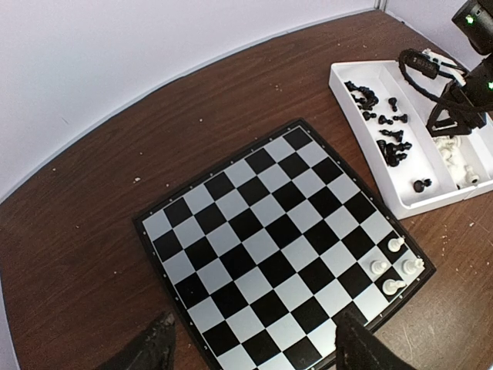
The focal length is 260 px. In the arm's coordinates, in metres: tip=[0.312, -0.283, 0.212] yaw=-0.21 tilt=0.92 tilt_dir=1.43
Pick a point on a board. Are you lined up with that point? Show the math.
Board: at (263, 248)
Spot straight below the gripper: (270, 323)
Gap right in the image ≈ -0.008 m
Gap up in the image ≈ 0.084 m
Image right, in the arm's axes = (cos(yaw), sin(yaw)) = (cos(-0.21), sin(-0.21)) = (0.978, -0.208)
Image up, in the arm's axes = (-sin(yaw), cos(yaw)) = (0.208, 0.978)
Move = gap right × image right + gap up × image up = -0.008 × (0.978, -0.208) + 0.084 × (0.208, 0.978) = (0.010, 0.084) m
Target = tip + move = (0.312, -0.283) + (0.010, 0.084) = (0.322, -0.199) m
Distance to move = √(0.010² + 0.084²) = 0.085 m
Lined up (within 0.02 m)? 0.085 ≥ 0.02, so no
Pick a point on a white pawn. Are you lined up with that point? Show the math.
White pawn: at (390, 285)
Spot straight below the gripper: (270, 323)
Gap right in the image ≈ 0.128 m
Gap up in the image ≈ 0.029 m
Image right, in the arm's axes = (cos(yaw), sin(yaw)) = (cos(-0.21), sin(-0.21)) = (0.978, -0.208)
Image up, in the arm's axes = (-sin(yaw), cos(yaw)) = (0.208, 0.978)
Move = gap right × image right + gap up × image up = 0.128 × (0.978, -0.208) + 0.029 × (0.208, 0.978) = (0.131, 0.002) m
Target = tip + move = (0.312, -0.283) + (0.131, 0.002) = (0.443, -0.281) m
Distance to move = √(0.131² + 0.002²) = 0.131 m
Lined up (within 0.02 m)? 0.131 ≥ 0.02, so no
